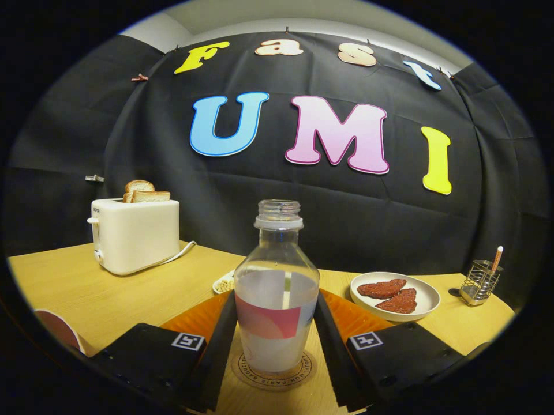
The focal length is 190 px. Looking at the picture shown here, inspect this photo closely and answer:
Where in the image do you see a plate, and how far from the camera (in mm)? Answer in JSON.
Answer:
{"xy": [425, 308], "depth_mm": 206}

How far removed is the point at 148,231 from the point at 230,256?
21.4 cm

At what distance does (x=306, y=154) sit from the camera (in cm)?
56.6

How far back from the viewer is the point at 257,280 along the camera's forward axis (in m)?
0.105

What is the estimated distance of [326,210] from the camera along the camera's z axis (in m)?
0.564

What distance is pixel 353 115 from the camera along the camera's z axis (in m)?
0.532

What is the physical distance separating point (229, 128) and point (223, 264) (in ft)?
1.720

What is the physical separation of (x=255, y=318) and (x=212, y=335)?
3.5cm

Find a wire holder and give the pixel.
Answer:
(479, 281)

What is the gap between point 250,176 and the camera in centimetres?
60.2

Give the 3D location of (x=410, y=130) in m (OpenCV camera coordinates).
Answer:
(0.474, -0.324, 0.496)

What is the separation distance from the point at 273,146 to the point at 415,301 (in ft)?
1.999

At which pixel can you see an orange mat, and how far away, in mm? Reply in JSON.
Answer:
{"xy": [193, 319], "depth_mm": 87}

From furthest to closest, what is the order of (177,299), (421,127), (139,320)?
(421,127) → (177,299) → (139,320)

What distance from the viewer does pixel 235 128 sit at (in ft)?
1.993

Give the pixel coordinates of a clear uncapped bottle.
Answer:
(276, 288)

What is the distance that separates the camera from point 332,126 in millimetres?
547

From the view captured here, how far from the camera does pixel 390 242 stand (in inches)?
20.89

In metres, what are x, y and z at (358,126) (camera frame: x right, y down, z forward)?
(0.266, -0.311, 0.532)

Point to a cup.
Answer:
(56, 329)

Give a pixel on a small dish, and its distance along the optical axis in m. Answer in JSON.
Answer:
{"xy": [224, 284], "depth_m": 0.284}

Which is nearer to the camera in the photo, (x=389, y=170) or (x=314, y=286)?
(x=314, y=286)

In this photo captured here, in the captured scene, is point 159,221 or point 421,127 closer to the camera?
point 159,221
